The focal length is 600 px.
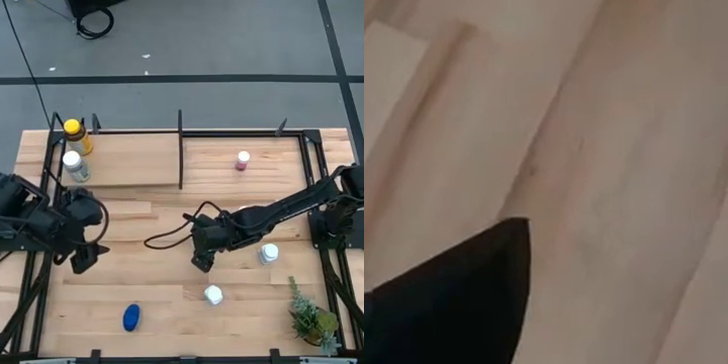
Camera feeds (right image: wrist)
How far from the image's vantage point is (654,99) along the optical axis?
0.43 metres

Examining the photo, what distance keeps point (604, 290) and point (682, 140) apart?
11.8 centimetres

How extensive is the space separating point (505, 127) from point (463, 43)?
2.61 inches

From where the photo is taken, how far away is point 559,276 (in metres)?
0.42

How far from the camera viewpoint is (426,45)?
43.5 centimetres

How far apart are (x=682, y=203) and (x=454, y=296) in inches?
13.98

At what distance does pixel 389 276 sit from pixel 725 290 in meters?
0.22

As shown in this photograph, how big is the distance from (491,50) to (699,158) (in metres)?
0.17

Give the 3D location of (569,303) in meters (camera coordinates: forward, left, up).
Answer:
(0.415, -0.017, -0.081)

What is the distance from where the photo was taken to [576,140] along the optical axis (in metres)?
0.42

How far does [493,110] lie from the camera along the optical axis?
0.43m

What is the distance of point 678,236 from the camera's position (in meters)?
0.42

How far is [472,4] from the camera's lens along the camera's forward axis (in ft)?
1.43

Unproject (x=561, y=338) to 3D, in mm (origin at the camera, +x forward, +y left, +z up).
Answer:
(413, -12, -104)

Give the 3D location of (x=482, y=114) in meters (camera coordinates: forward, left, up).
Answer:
(0.429, 0.042, 0.047)

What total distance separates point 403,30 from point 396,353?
39.6 centimetres

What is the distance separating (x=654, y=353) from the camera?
0.41m

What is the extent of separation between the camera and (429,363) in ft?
0.25
